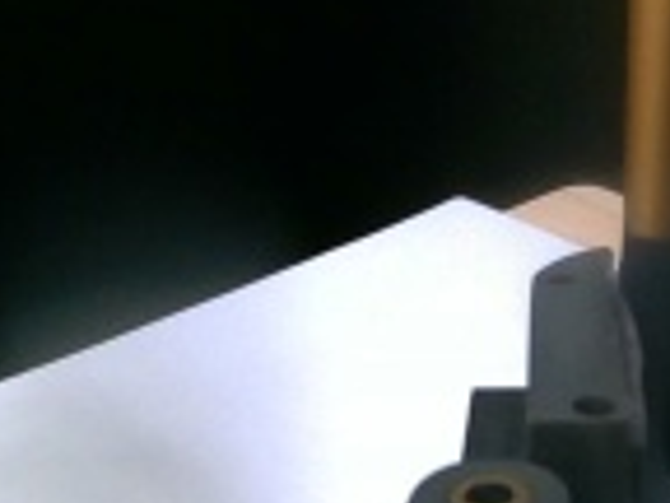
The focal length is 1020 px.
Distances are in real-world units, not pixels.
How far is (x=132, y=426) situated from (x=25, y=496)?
57 mm

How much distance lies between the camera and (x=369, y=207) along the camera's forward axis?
1650mm

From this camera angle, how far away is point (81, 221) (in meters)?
1.433

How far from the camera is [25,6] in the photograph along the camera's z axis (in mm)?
1331

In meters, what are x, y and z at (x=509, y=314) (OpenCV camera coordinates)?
(0.094, 0.034, 0.538)

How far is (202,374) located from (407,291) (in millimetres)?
121

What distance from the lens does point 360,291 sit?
0.603 m

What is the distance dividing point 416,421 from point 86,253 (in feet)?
3.432

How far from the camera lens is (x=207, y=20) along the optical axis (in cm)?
144.6

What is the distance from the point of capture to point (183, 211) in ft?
4.912

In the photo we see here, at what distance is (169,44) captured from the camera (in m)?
1.427

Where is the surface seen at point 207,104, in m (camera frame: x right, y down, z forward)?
(-0.166, -0.202, 1.475)

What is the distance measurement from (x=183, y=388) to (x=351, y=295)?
11.0cm

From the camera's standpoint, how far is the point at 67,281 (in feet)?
4.741

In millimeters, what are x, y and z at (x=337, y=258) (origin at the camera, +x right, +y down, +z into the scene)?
(4, 5, 652)

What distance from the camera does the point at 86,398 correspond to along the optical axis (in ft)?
1.863

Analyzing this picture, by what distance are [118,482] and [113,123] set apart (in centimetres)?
99.0
